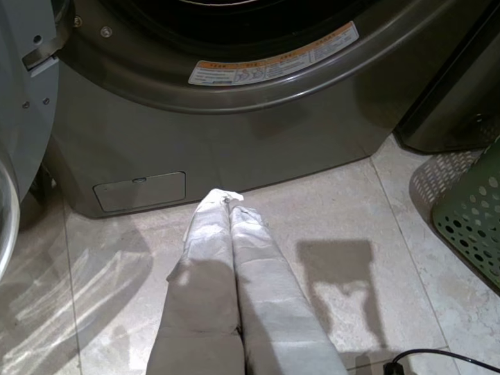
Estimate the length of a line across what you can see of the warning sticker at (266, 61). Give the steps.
Actual span ≈ 23.6 cm
Edge pixels: (188, 82), (357, 38)
Span in pixels = √((357 − 188)² + (82 − 38)²) = 175 px
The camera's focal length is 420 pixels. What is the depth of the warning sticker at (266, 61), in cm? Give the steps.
Distance = focal length × actual span / span in pixels = 420 × 23.6 / 175 = 56.6 cm
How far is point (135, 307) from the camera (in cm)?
77.3
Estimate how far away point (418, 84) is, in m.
0.67
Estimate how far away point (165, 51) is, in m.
0.51
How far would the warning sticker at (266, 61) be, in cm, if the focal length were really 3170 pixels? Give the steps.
Distance = focal length × actual span / span in pixels = 3170 × 23.6 / 175 = 427.5 cm
